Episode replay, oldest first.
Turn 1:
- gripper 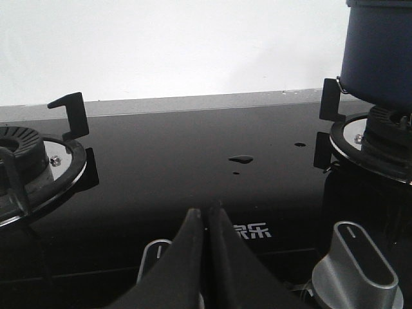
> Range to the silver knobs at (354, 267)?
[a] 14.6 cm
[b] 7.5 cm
a
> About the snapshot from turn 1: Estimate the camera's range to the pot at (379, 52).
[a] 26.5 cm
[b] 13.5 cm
a
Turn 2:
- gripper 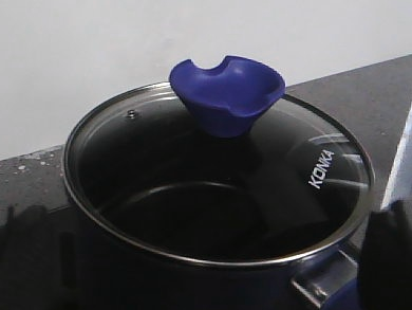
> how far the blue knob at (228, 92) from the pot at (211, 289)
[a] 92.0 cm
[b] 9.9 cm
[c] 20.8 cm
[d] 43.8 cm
b
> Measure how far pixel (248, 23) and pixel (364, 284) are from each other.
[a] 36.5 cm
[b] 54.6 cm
b
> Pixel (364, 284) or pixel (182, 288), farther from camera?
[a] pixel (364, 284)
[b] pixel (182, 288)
b
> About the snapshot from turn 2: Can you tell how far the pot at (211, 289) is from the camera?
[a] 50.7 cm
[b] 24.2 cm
b
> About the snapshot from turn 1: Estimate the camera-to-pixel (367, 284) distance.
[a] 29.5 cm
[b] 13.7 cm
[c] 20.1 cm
b
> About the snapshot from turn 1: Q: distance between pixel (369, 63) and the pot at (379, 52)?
1.4 cm
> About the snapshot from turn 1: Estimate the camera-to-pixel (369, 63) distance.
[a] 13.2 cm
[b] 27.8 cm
b
